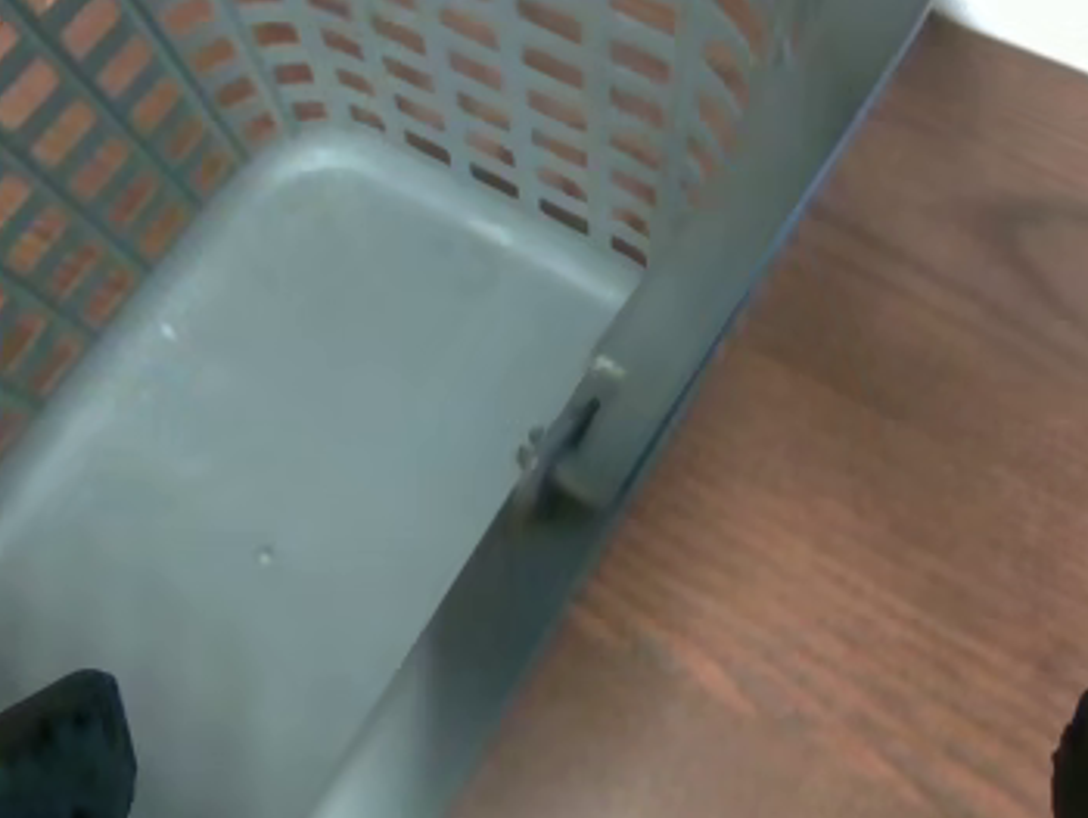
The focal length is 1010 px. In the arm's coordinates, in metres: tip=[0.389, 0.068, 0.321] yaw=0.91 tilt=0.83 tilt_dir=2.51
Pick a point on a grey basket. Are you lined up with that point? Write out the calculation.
Grey basket: pixel (312, 122)
Going straight down, the gripper lands at: (626, 768)
Gap right in the picture ≈ -0.144 m
Gap up in the picture ≈ 0.272 m
Picture right, in the arm's axes = (cos(yaw), sin(yaw)) = (cos(0.91), sin(0.91)) = (0.614, 0.790)
Picture up, in the arm's axes = (-sin(yaw), cos(yaw)) = (-0.790, 0.614)
Move = gap right · picture right + gap up · picture up = -0.144 · (0.614, 0.790) + 0.272 · (-0.790, 0.614) = (-0.303, 0.053) m
New position = tip + move = (0.389, 0.068) + (-0.303, 0.053) = (0.086, 0.121) m
Length of the move = √((-0.303)² + 0.053²) = 0.308 m
Lined up (within 0.02 m)? 0.308 ≥ 0.02, so no
